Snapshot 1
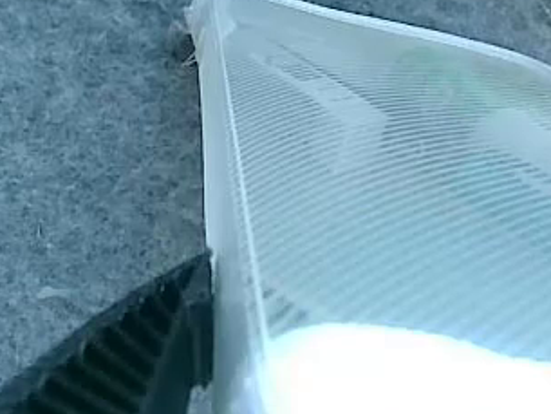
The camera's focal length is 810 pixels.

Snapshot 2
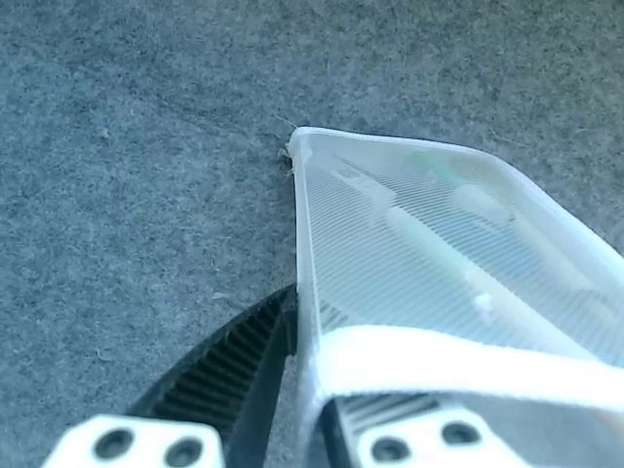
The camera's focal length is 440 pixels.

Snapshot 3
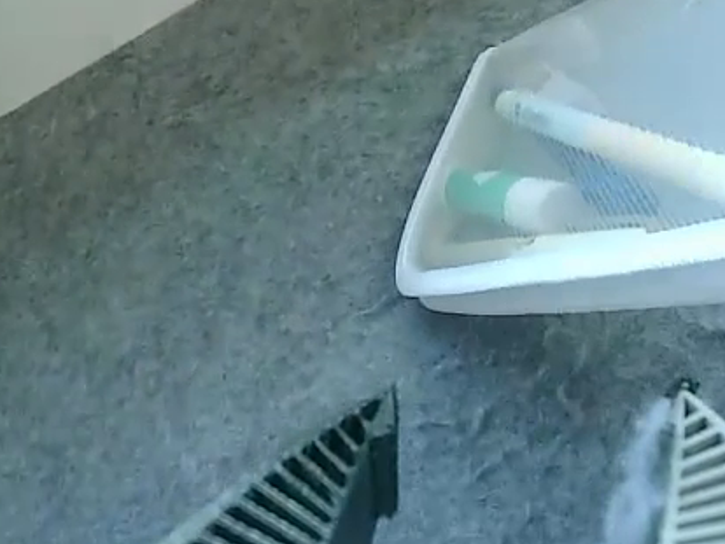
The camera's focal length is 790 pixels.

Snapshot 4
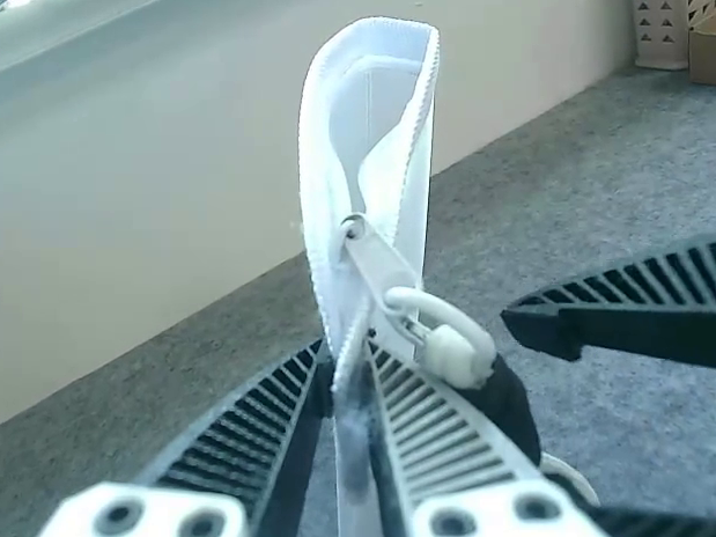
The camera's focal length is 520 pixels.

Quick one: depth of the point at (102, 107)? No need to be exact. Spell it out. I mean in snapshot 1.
two hundred seventy-nine millimetres
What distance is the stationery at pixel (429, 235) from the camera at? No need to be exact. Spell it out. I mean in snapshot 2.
two hundred twenty-one millimetres
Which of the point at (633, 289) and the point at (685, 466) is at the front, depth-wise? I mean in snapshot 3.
the point at (685, 466)
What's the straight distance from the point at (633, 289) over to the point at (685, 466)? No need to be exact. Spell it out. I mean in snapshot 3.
ninety-nine millimetres
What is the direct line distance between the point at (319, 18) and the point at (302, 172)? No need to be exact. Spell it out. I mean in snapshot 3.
ninety-six millimetres
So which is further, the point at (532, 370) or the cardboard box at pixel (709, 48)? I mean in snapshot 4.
the cardboard box at pixel (709, 48)
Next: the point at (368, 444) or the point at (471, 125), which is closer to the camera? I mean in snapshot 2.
the point at (368, 444)
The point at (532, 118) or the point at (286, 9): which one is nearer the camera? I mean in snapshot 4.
the point at (286, 9)
